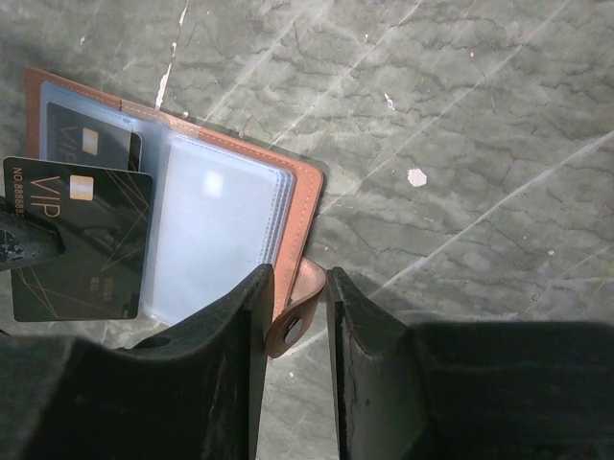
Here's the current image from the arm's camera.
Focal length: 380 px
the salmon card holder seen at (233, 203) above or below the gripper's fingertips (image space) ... above
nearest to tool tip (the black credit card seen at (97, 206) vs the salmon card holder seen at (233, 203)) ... the salmon card holder
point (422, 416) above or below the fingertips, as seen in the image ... below
